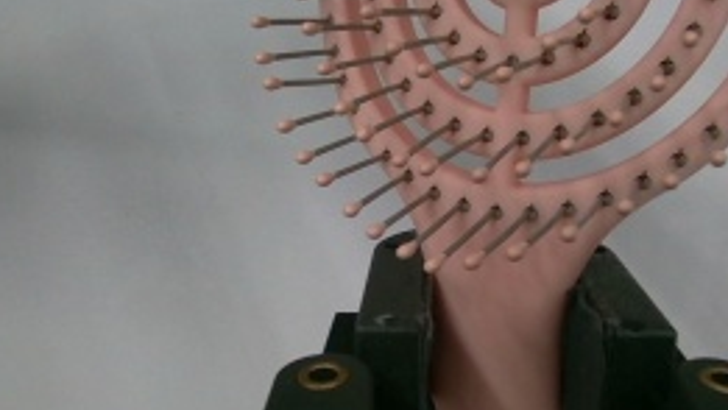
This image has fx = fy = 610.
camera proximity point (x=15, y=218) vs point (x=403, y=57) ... Point (x=403, y=57).
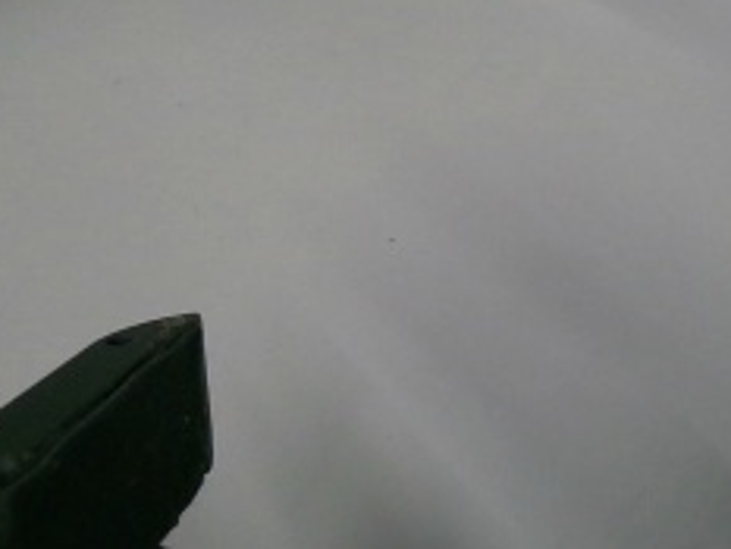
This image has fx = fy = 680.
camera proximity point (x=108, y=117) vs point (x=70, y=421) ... Point (x=70, y=421).
